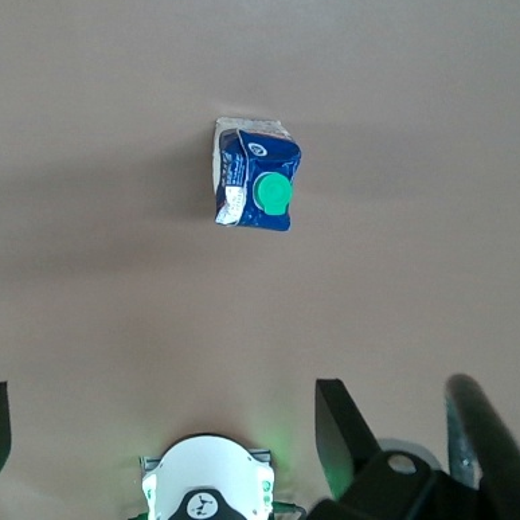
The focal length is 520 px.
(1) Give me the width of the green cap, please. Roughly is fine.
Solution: About 3 centimetres
